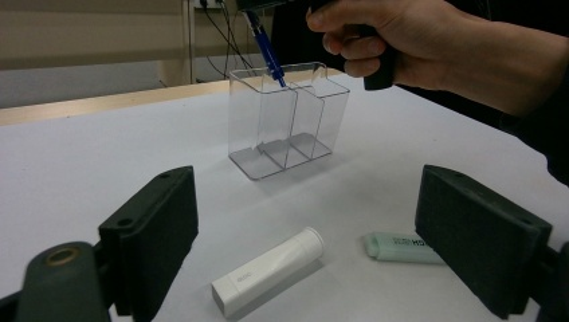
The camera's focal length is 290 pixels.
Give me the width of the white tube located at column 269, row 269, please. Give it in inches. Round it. It measures about 1 in.
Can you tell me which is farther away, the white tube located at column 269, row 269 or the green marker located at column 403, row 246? My answer is the green marker.
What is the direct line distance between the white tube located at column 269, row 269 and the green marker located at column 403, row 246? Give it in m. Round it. roughly 0.12 m
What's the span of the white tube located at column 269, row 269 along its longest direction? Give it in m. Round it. 0.09 m, roughly.
